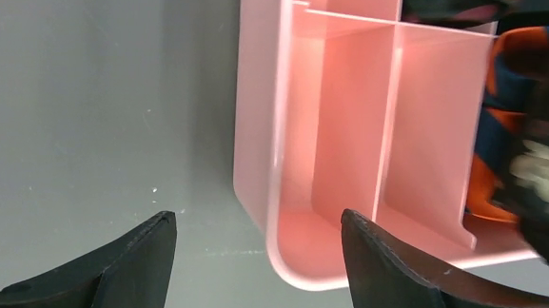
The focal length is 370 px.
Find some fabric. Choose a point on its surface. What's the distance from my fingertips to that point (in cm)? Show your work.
Where the fingertips would meet: at (257, 218), depth ≈ 14.9 cm
Fabric: at (519, 53), depth ≈ 18.6 cm
Ahead = object depth - fingertip depth = 18.6 - 14.9 = 3.7 cm
Right of the fingertips ≈ 13.3 cm
Down from the fingertips ≈ -7.9 cm
Straight-line distance = √(ahead² + right² + down²) = √(3.7² + 13.3² + (-7.9)²) = 15.9 cm
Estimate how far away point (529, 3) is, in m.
0.181
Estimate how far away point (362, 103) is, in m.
0.197
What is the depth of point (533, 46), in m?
0.183
